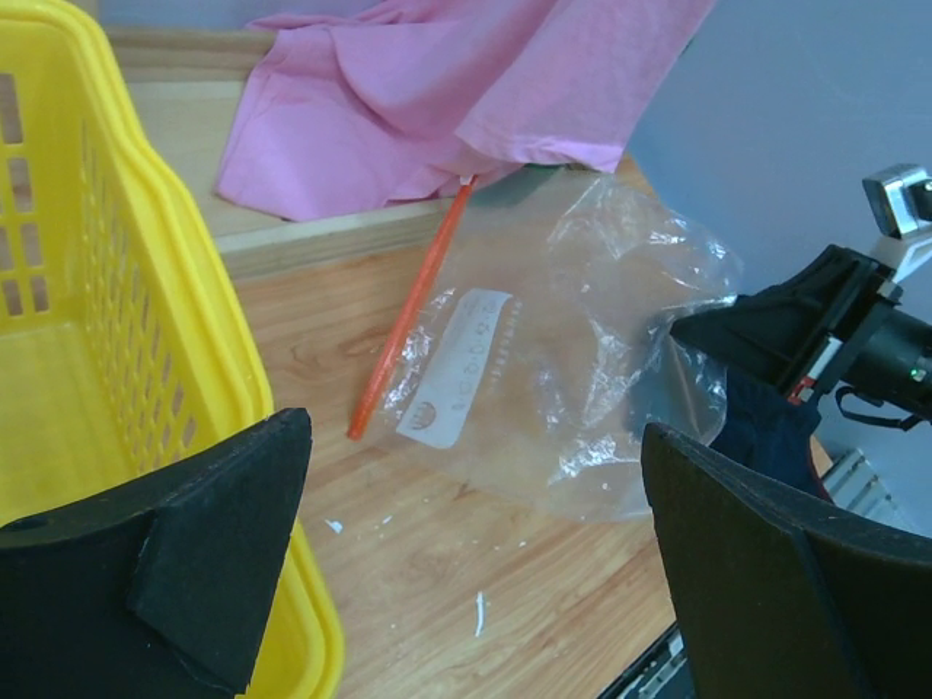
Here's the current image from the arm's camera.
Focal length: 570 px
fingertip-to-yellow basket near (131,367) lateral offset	190 millimetres left
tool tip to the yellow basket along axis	107 millimetres
